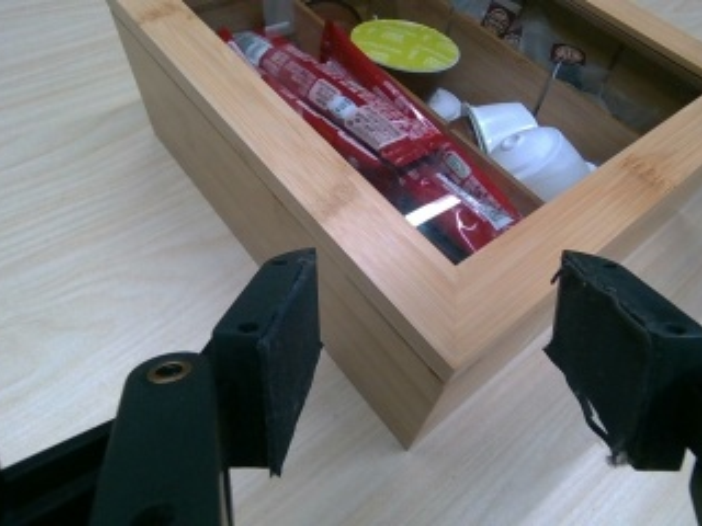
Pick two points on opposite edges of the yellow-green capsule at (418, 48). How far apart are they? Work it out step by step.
Real span ≈ 5.4 cm
Opposite edges: (349, 35), (459, 57)
Span in pixels = √((459 - 349)² + (57 - 35)²) = 112 px
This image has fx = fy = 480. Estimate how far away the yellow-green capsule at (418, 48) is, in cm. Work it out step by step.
Distance = focal length × real span / span in pixels = 480 × 5.4 / 112 = 23.1 cm
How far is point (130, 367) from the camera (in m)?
0.200
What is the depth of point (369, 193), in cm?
15.6
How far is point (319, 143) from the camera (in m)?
0.166
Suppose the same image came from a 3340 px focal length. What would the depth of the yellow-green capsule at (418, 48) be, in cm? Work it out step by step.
Distance = focal length × real span / span in pixels = 3340 × 5.4 / 112 = 161.0 cm
